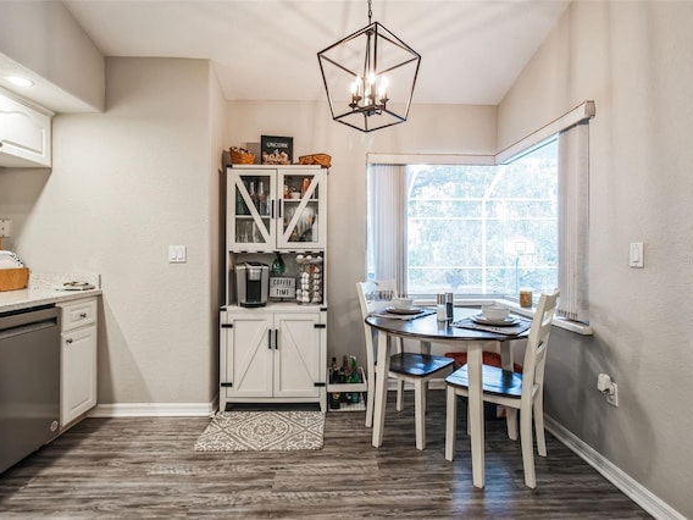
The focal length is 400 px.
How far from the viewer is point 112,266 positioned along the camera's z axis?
2883mm

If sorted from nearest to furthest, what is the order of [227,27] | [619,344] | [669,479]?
[669,479] < [619,344] < [227,27]

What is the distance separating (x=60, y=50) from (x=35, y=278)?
158cm

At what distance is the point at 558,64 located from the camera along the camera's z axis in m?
2.74

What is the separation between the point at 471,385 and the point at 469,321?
1.55ft

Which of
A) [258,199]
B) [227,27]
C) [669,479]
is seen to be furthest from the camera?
[258,199]

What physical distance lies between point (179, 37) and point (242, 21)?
0.47 m

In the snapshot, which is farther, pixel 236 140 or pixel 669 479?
pixel 236 140

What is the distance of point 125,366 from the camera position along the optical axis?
2.89 m

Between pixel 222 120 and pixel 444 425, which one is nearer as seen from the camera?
pixel 444 425

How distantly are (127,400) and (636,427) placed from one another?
3204 millimetres

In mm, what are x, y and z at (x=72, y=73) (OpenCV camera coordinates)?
(-1780, -1208, 2516)

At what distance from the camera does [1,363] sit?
1972mm

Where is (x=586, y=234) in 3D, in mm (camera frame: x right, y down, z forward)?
(1473, -154, 2477)

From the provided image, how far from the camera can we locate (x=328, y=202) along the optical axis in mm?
3585

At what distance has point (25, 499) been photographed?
1.90 m

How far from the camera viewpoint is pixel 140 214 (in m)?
2.89

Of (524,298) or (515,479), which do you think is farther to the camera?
(524,298)

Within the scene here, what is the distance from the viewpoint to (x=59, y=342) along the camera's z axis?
2395 millimetres

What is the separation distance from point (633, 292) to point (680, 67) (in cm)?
104

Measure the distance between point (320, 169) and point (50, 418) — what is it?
2.45 metres

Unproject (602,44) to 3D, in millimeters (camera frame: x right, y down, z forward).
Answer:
(1457, -1230, 2301)

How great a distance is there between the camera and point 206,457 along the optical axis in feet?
7.65
